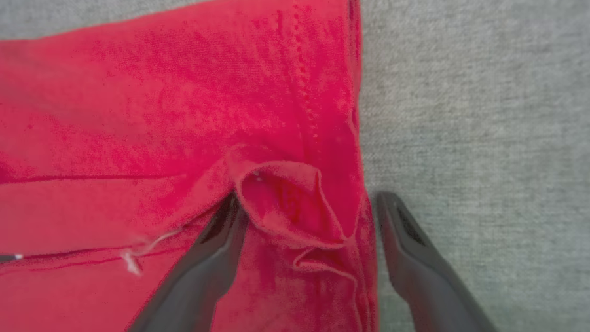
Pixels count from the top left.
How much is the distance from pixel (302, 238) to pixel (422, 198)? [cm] 3.7 cm.
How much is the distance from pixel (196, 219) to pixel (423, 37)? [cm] 9.0 cm.
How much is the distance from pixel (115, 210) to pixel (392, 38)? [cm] 10.6 cm.
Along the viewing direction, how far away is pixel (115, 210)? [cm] 11.3 cm.
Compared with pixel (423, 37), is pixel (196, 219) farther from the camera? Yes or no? Yes.
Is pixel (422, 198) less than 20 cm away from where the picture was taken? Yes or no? Yes.
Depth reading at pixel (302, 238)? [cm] 9.5 cm.
